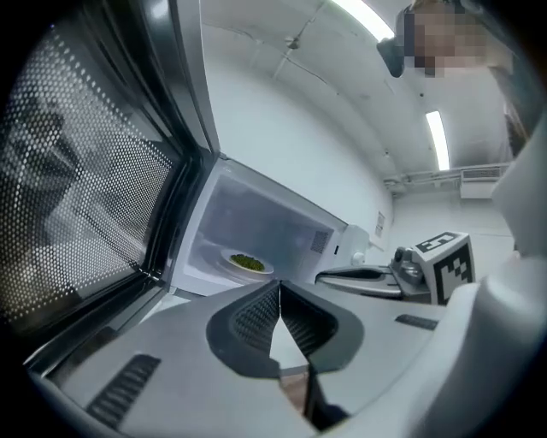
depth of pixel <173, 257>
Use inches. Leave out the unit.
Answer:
5.9
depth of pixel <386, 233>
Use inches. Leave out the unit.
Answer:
105.7
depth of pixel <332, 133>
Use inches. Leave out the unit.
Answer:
70.6
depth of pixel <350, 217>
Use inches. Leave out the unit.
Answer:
79.0
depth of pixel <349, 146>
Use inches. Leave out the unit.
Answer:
77.2
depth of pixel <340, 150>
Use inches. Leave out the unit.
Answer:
73.3
